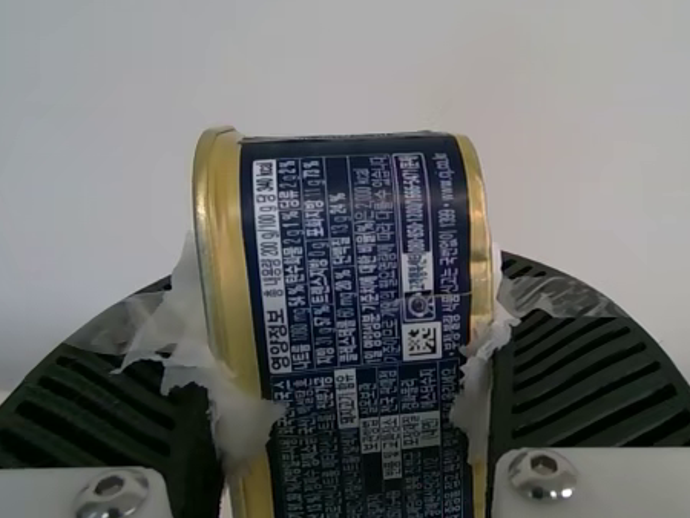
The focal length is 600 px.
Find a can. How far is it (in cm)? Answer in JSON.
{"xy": [344, 247], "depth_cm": 9.6}
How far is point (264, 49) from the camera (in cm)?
43.4
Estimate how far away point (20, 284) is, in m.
0.45
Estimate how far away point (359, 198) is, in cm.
9.5
